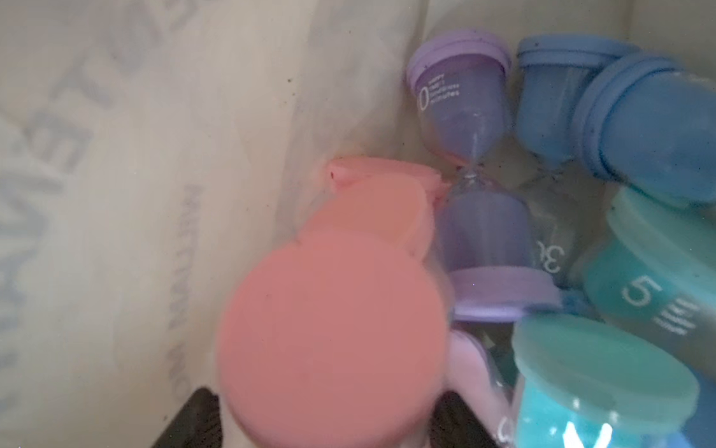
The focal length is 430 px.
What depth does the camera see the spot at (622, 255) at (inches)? 5.8 inches or so.
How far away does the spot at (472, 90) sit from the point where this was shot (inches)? Estimated at 6.5 inches.
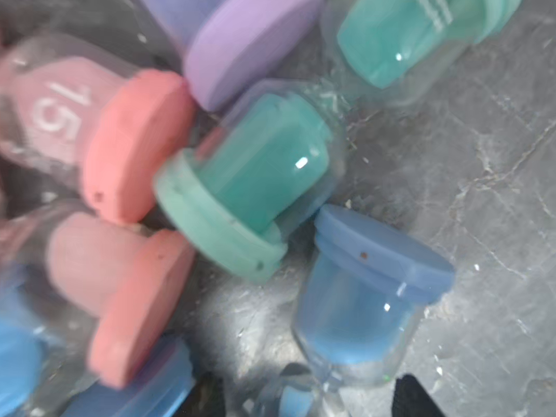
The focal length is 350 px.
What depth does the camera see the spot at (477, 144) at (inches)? 4.7 inches or so.
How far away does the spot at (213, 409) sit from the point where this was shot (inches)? Estimated at 3.6 inches.
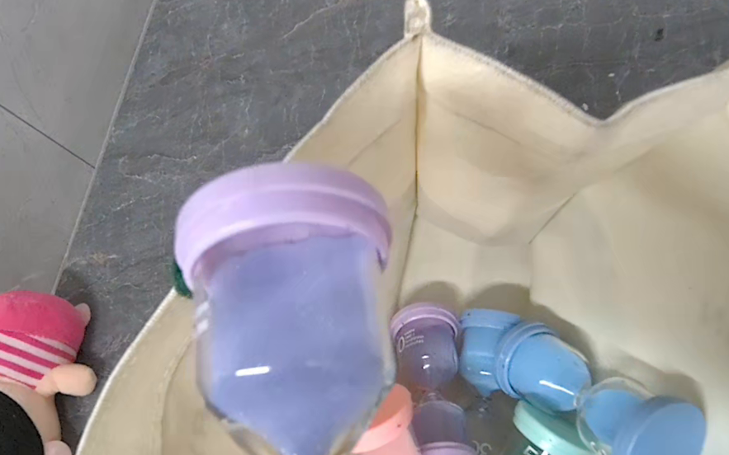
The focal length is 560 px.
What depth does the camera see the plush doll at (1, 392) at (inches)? 16.6 inches or so.
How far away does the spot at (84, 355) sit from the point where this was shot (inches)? Estimated at 19.6 inches.
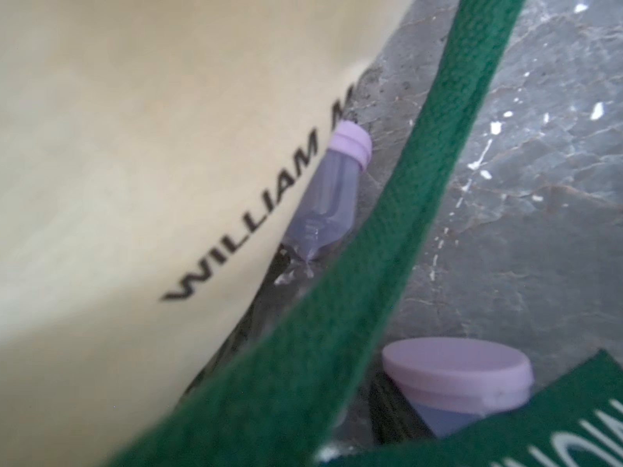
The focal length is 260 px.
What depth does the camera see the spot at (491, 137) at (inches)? 4.6 inches or so.
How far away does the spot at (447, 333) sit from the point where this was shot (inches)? Estimated at 4.4 inches.
